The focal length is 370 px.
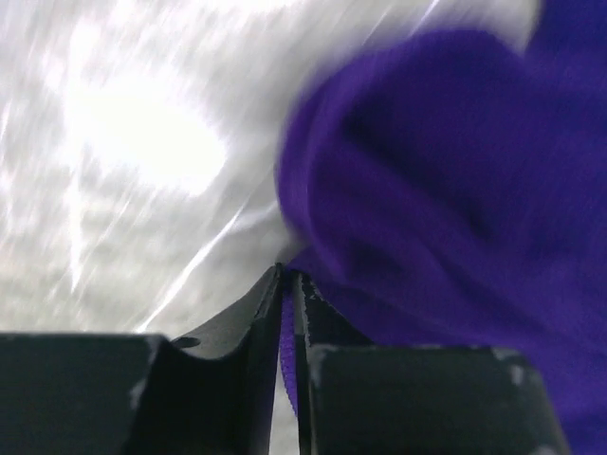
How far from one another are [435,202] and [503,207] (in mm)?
26

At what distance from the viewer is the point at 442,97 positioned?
0.12m

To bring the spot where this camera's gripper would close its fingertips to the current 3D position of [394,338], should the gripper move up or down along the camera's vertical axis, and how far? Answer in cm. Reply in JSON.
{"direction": "down", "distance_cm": 3.0}

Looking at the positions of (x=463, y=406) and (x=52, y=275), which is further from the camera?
(x=52, y=275)

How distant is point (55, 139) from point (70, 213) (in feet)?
0.09

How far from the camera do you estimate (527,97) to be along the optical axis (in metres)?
0.12

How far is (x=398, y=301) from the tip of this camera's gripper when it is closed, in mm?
47

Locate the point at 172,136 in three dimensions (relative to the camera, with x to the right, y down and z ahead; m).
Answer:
(-0.044, -0.032, 0.126)

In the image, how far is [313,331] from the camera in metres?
0.08

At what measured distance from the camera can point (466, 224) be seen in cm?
14.1

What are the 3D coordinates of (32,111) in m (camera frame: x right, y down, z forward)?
(-0.088, -0.039, 0.119)

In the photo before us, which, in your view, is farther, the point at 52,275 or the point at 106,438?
the point at 52,275

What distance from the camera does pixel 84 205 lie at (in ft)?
0.44

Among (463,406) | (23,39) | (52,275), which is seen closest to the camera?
(463,406)

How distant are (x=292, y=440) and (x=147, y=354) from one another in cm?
19.0

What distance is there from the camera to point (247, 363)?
84 mm

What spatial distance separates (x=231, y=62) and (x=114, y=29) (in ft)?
0.12

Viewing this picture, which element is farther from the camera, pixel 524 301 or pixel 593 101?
pixel 524 301

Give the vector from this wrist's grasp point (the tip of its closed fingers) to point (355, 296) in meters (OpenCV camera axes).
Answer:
(0.028, 0.010, 0.004)

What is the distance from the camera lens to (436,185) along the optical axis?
0.13 meters

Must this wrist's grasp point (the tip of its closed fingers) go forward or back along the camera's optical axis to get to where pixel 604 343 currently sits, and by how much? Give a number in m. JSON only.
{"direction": "forward", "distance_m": 0.020}

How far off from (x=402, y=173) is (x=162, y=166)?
0.277 feet

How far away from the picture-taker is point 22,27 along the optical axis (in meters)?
0.11

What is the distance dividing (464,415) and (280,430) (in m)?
0.19

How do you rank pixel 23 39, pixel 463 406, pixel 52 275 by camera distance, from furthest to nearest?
pixel 52 275
pixel 23 39
pixel 463 406

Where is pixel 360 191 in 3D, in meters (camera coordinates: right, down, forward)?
(0.021, -0.013, 0.132)

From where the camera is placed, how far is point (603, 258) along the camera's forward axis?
0.15 metres
